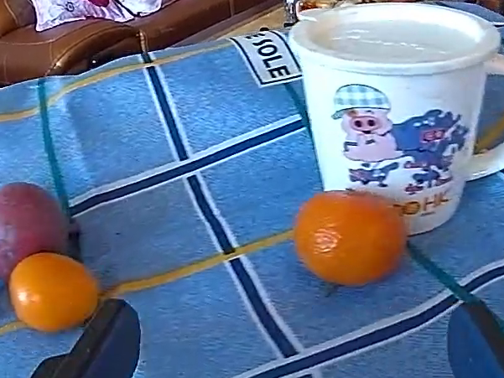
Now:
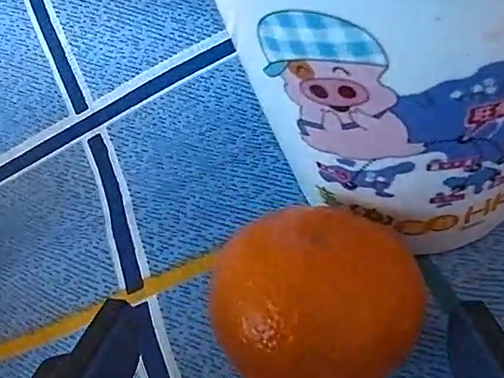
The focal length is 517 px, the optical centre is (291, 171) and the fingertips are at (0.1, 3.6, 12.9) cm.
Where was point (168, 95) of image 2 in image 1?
[243, 156]
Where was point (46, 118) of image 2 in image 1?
[158, 161]
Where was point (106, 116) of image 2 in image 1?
[202, 164]
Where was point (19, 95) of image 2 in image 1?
[140, 144]
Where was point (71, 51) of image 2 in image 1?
[180, 121]
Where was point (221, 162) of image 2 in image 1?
[279, 193]
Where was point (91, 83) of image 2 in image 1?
[192, 143]
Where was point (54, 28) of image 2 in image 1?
[169, 105]
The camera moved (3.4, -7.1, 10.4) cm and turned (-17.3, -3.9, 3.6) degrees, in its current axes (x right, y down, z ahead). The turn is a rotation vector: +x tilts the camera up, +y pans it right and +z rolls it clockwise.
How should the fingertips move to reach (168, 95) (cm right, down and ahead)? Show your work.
Same point in image 1: (243, 156)
Lens distortion: small
With the camera's turn undone = (243, 156) rotated by (17.3, 3.9, -3.6) degrees = (271, -4)
Parallax in x = 271 - 168 = 103 px
Pixels from centre = 271 - 291 = -20 px
Depth = (focal length · move right - pixels from centre · move ahead) / parallax = (517 · 3.4 - (-20) · 10.4) / 103 = (1757.8 - (-208)) / 103 = 1965.8 / 103 = 19.1 cm
Right of the camera = (x - centre x) · depth / focal length = (168 - 291) · 19.1 / 517 = -4.5 cm
Down from the camera = (y - centre y) · depth / focal length = (95 - 171) · 19.1 / 517 = -2.8 cm
From the fingertips = (right, down, depth) - fingertips = (-4.5, -2.8, 19.1) - (0.1, 3.6, 12.9) = (-4.6, -6.4, 6.2) cm
Between the fingers? no
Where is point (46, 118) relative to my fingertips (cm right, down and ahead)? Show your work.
Same point in image 1: (158, 161)
Lens distortion: too large to triangulate
Estimated depth ≈ 18.6 cm
Right of the camera ≈ -9.6 cm
Down from the camera ≈ -2.1 cm
From the fingertips = (right, down, depth) - fingertips = (-9.6, -2.1, 18.6) - (0.1, 3.6, 12.9) = (-9.7, -5.7, 5.7) cm
Between the fingers? no
